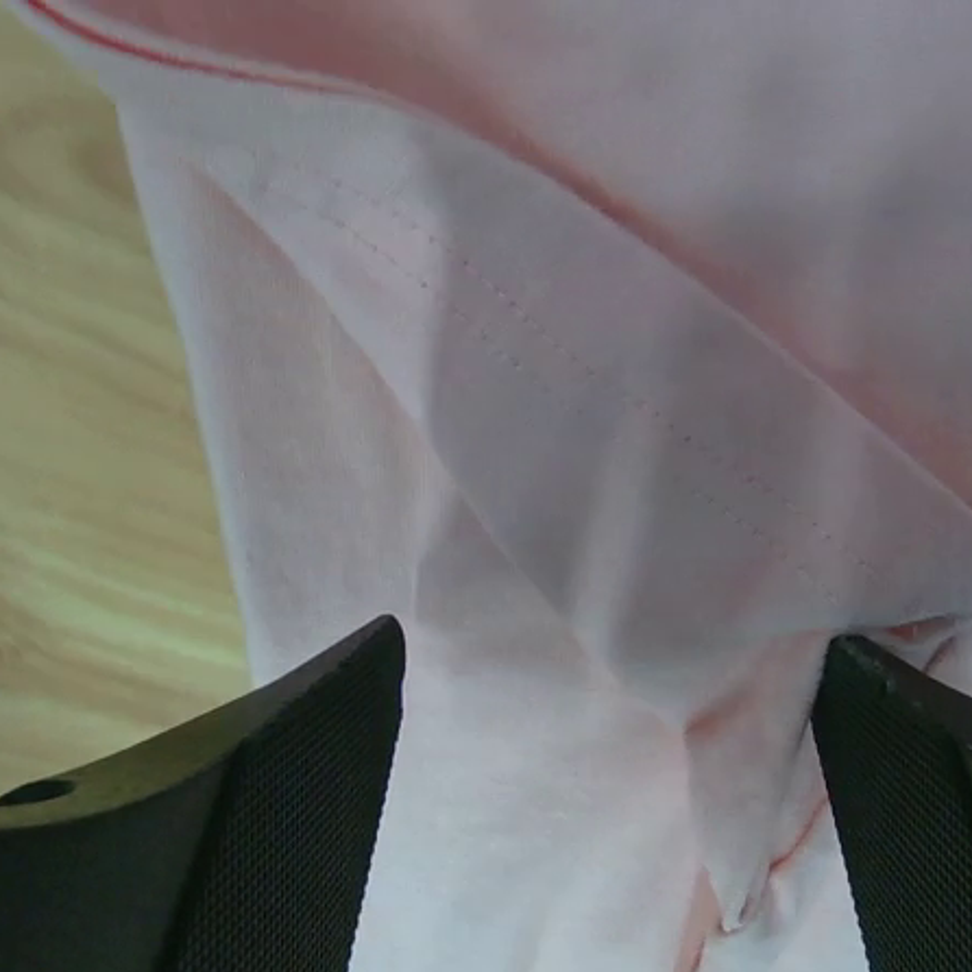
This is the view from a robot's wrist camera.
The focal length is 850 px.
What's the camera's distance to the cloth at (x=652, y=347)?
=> 12.6 centimetres
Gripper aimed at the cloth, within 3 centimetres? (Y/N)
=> N
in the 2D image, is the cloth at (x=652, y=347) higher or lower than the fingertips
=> higher
